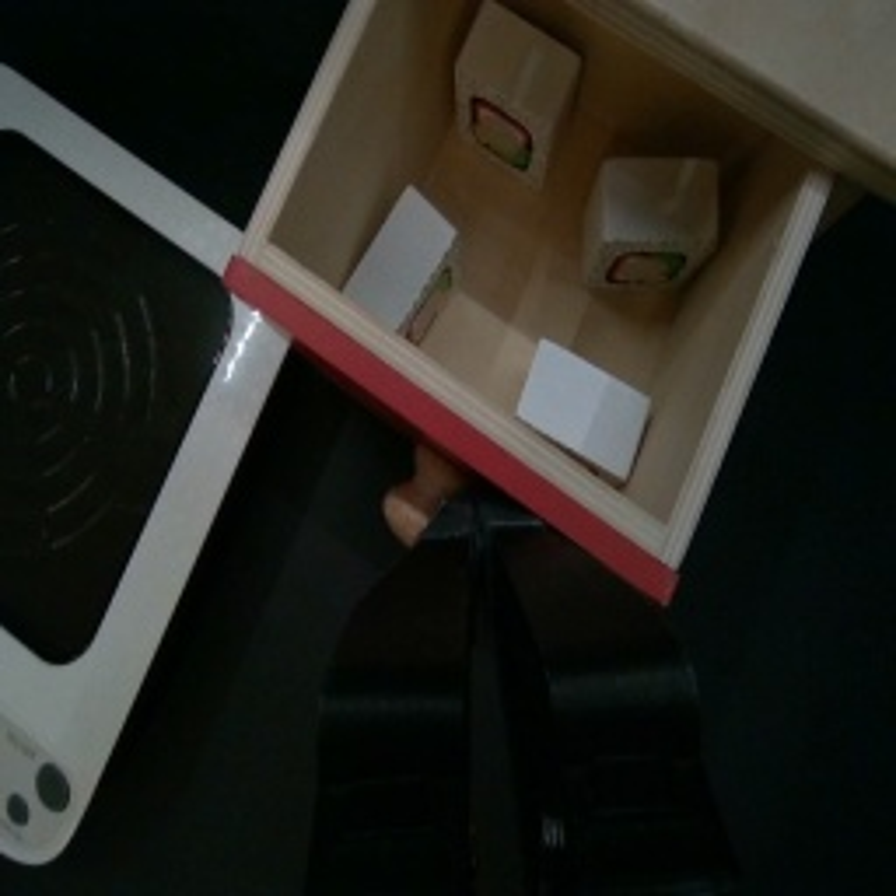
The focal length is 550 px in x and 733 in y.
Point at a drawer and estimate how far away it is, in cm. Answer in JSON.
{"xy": [379, 117], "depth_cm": 15.1}
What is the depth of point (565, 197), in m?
0.200
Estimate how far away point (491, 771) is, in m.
0.189
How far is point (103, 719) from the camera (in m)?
0.164
